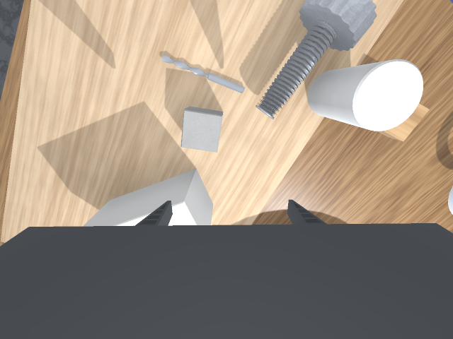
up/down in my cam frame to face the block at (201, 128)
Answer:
Up
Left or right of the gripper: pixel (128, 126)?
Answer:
Left
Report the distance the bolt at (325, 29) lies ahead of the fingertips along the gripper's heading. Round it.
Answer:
5 cm
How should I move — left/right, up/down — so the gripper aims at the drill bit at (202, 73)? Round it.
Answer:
Left: 2 cm, up: 8 cm
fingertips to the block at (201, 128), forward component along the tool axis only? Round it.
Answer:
6 cm
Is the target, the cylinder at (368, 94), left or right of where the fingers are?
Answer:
Right
